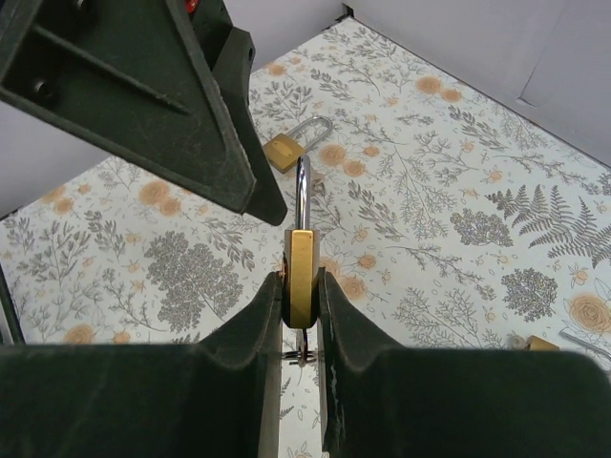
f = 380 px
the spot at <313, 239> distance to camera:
12.0cm
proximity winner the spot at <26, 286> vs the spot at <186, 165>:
the spot at <186, 165>
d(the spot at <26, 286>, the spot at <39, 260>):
3.8cm
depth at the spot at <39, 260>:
51.0cm
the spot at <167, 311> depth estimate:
44.8cm
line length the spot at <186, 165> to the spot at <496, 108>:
55.4cm
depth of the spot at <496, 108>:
54.6cm
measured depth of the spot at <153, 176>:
56.1cm
